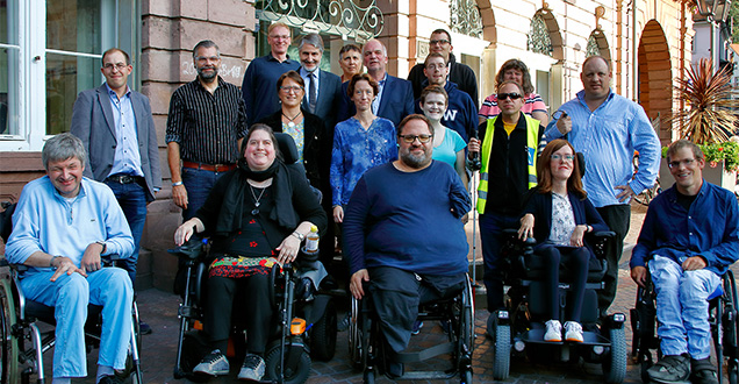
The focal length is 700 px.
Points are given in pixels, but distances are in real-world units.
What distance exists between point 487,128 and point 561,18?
10966mm

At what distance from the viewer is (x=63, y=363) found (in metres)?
3.39

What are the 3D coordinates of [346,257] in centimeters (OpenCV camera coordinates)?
(-14, 41, 439)

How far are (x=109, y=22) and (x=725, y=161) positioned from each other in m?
13.0

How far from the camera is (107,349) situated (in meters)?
3.53

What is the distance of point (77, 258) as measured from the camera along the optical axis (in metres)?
3.83

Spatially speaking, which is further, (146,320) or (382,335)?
(146,320)

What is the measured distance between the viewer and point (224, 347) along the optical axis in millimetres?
3873

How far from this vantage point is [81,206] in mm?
3910

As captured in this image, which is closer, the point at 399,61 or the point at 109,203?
the point at 109,203

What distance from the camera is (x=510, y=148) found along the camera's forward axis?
4926mm

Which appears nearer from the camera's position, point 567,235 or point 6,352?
point 6,352

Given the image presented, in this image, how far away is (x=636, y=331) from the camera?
14.1ft

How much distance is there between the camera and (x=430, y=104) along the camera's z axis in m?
5.04

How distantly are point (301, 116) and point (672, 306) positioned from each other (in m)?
2.83

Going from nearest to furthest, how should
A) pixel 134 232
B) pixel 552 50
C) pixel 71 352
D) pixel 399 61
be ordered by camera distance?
pixel 71 352, pixel 134 232, pixel 399 61, pixel 552 50

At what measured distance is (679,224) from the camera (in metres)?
4.30

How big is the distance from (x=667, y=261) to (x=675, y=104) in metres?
20.9

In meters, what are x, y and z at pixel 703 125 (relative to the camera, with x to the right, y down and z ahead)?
(7.81, -1.56, 16.27)

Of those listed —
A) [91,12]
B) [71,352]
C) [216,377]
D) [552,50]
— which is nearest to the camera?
[71,352]

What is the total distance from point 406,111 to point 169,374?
8.83 ft

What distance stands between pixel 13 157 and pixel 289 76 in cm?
264

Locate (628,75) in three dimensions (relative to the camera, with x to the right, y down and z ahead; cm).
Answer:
(690, -312, 1856)
